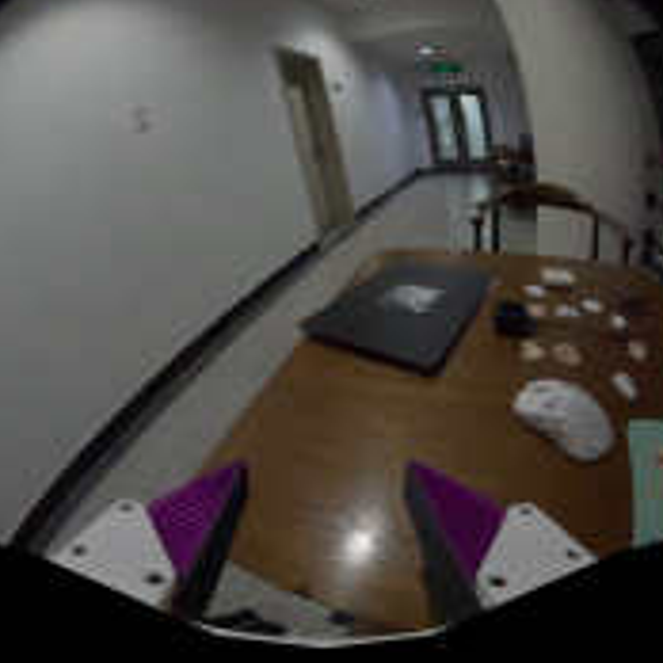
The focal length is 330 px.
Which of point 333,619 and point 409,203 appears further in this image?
point 409,203

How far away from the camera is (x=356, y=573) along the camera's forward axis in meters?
0.21

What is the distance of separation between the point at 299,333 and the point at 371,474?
1.87m

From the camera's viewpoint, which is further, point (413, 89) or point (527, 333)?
point (413, 89)

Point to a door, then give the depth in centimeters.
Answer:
[306,142], 321.6 centimeters

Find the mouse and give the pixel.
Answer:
(569, 421)

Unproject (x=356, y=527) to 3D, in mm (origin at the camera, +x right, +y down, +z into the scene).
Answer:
(22, 167, 250)

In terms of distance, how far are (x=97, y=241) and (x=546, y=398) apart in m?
1.79

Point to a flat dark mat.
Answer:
(398, 310)

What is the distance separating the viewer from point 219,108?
1.79m

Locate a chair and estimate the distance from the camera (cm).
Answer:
(546, 196), 108.5 cm

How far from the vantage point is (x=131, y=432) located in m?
1.59

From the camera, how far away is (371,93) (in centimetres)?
407.7

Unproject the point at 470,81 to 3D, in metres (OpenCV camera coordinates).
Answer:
(2.795, -5.027, 4.746)

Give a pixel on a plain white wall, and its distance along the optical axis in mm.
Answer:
(108, 188), 1287 mm

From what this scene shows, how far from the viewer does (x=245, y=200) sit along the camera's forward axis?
2.25 metres

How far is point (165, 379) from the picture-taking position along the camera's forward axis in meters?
1.84

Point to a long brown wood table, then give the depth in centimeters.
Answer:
[375,436], 33.6 centimeters

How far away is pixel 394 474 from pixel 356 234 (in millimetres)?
3643

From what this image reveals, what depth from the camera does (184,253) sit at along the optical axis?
1.86m

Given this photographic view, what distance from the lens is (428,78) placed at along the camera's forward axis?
507.7cm

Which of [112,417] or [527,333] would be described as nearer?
[527,333]

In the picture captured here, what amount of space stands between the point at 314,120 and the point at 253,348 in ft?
9.10
